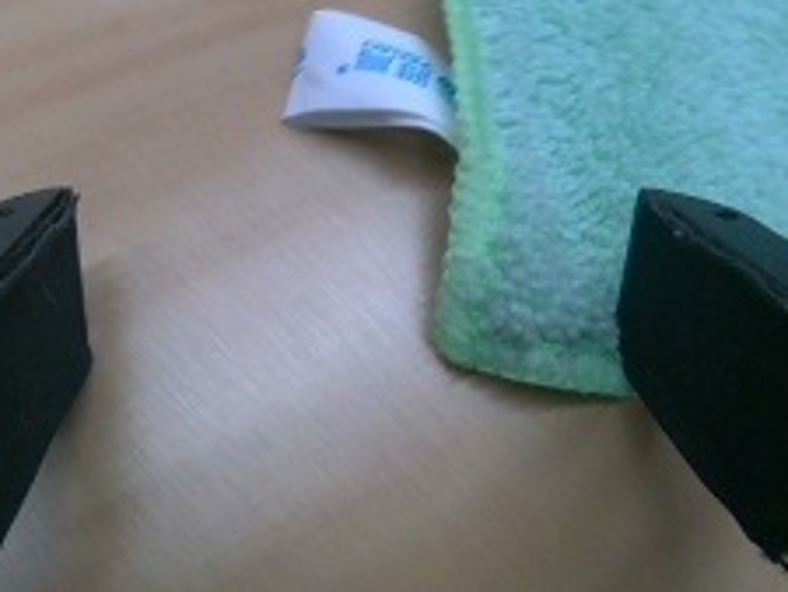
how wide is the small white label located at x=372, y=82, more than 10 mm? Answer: Yes.
